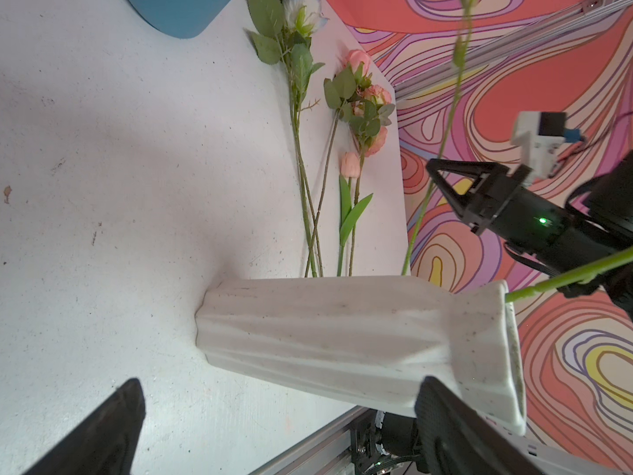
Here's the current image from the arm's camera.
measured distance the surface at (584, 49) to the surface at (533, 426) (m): 0.754
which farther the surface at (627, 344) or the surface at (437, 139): surface at (437, 139)
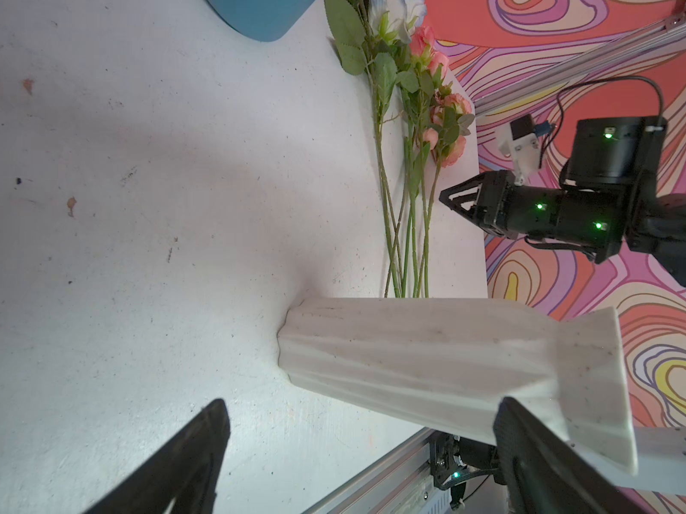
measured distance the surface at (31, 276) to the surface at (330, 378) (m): 0.184
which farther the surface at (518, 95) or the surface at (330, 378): surface at (518, 95)
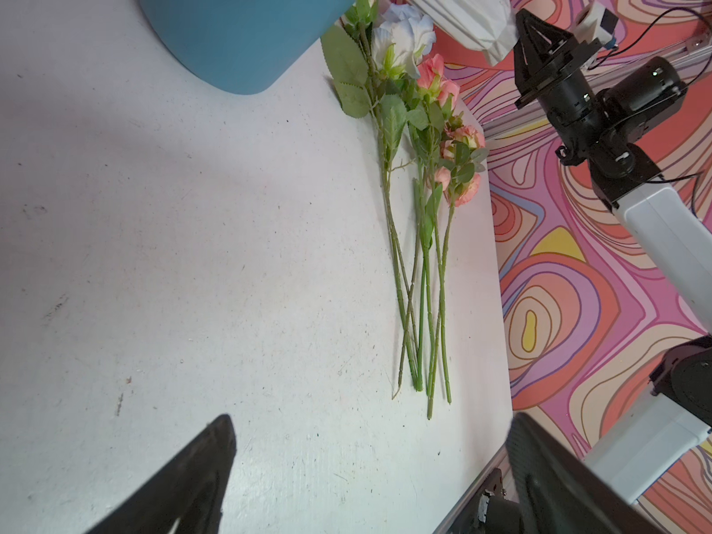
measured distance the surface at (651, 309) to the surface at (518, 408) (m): 0.339
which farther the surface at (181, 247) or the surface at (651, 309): surface at (651, 309)
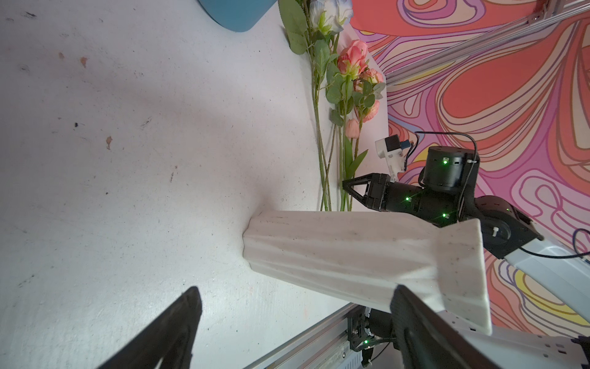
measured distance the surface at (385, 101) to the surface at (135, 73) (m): 0.791
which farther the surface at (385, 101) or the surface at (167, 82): surface at (385, 101)
